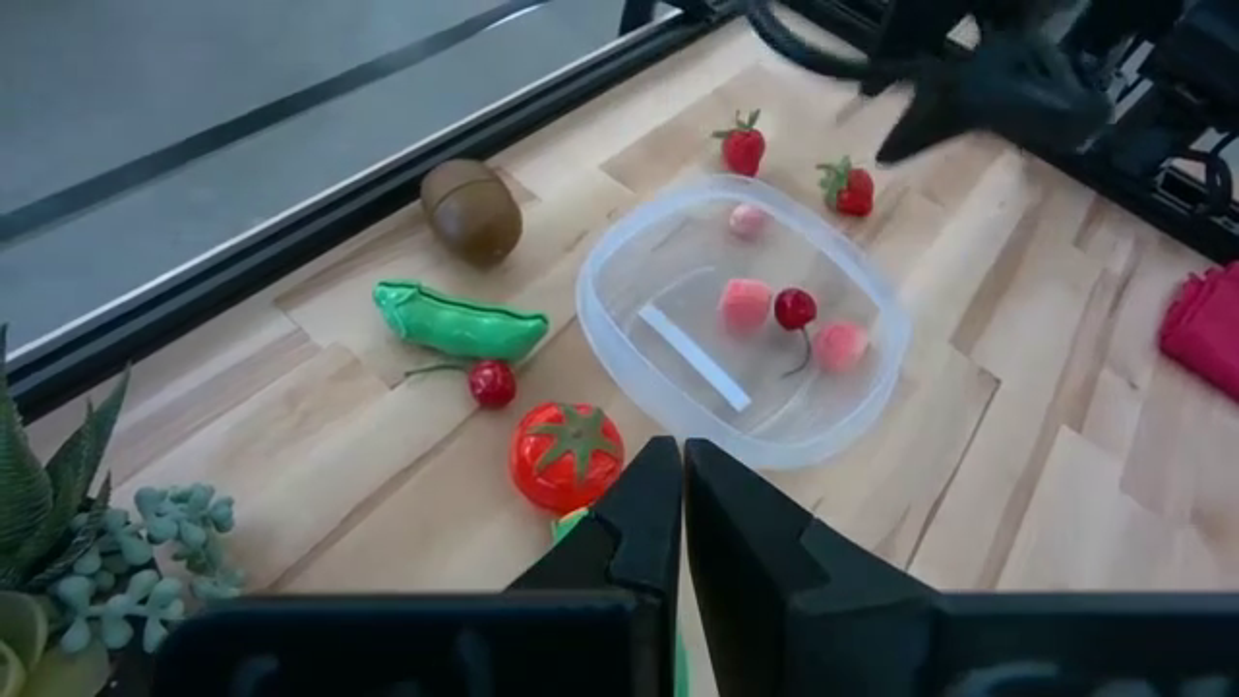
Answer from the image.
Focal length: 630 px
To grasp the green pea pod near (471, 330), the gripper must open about 3.0 cm.
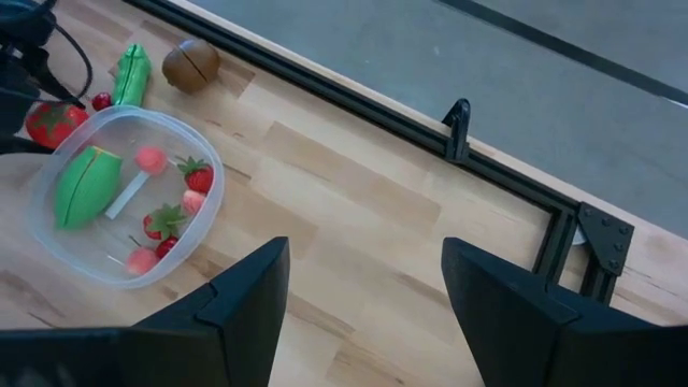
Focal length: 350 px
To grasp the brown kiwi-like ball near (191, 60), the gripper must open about 6.5 cm.
